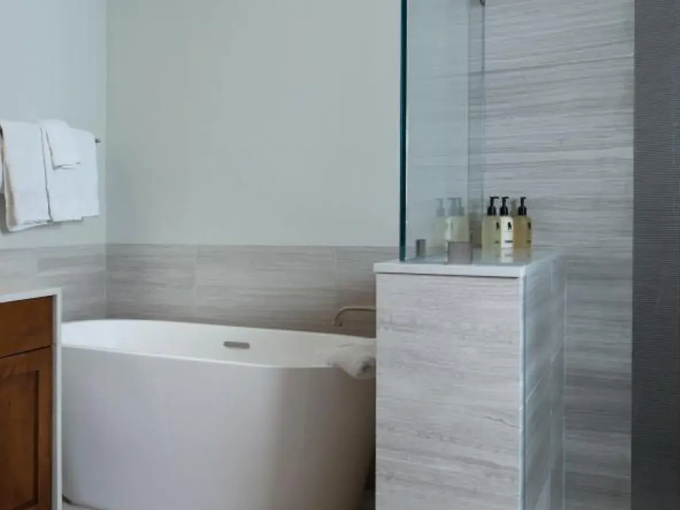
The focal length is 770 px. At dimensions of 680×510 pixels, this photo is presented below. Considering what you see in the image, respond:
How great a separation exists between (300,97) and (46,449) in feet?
5.61

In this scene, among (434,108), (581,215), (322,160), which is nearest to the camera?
(434,108)

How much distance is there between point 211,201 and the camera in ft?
11.0

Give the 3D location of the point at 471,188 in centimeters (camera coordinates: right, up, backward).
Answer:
(37, 20, -240)

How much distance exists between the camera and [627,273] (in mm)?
2489

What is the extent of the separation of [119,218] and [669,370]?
2.34 metres

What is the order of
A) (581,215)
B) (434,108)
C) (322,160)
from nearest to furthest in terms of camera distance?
(434,108), (581,215), (322,160)

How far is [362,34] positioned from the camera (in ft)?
10.2

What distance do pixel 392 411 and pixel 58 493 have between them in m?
1.15

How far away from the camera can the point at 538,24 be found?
2708mm

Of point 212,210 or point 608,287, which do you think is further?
point 212,210

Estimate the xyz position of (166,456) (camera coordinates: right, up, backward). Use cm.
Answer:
(-61, -70, -260)

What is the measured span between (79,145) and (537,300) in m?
2.03

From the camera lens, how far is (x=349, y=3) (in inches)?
122

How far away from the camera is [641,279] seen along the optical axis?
2.44 metres

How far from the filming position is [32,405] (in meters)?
2.28

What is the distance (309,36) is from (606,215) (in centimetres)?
135

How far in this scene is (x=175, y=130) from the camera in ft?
11.2

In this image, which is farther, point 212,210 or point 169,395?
point 212,210

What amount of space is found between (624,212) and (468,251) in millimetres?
716

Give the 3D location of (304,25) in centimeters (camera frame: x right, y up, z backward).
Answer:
(-16, 94, -318)

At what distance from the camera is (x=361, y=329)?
3.11m
